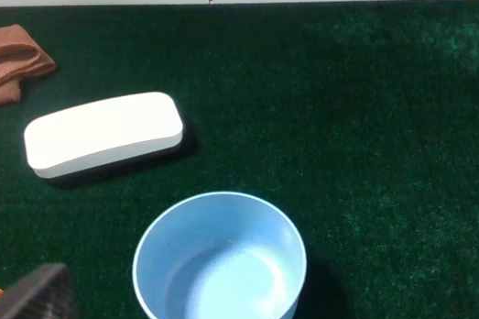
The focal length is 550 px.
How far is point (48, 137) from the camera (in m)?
0.480
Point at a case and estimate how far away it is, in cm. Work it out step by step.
Pixel: (103, 133)
Edge pixels: (25, 152), (180, 115)
Span in pixels = sqrt((180 - 25)^2 + (152 - 115)^2) = 159 px
True span: about 13.4 cm
Distance from the camera = focal length * true span / span in pixels = 550 * 13.4 / 159 = 46.4 cm
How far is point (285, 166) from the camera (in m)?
0.499
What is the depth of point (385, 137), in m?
0.523
